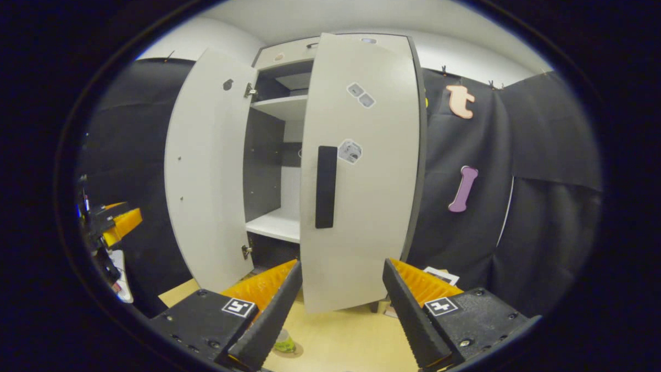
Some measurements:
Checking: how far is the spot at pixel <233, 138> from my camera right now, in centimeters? 43.6
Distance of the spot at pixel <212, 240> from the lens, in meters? 0.372
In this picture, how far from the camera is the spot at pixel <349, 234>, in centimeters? 33.7
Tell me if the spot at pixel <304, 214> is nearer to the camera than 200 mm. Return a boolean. False
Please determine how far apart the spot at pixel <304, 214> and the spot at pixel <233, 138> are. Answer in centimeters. 34.4
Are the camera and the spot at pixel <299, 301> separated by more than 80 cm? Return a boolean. False
